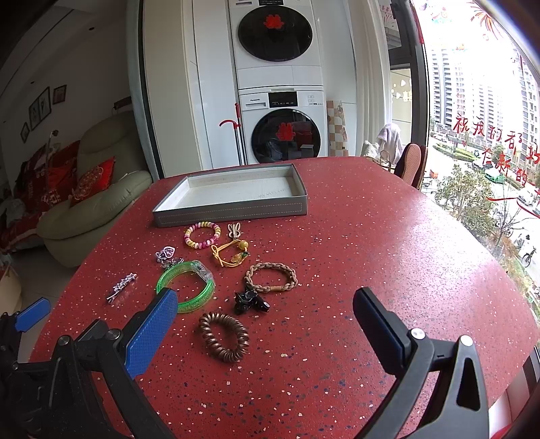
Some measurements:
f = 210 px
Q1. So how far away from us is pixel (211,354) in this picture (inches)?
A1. 6.4

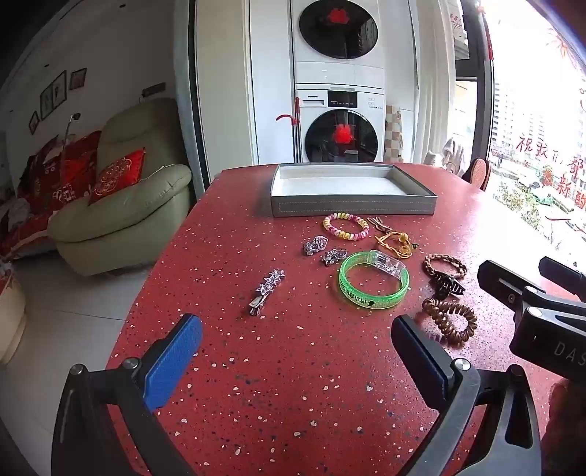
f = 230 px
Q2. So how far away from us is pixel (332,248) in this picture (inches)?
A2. 11.2

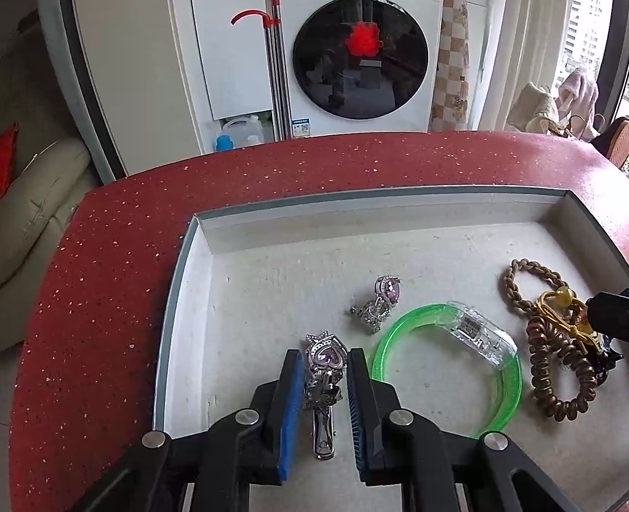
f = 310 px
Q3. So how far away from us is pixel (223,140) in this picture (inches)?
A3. 39.0

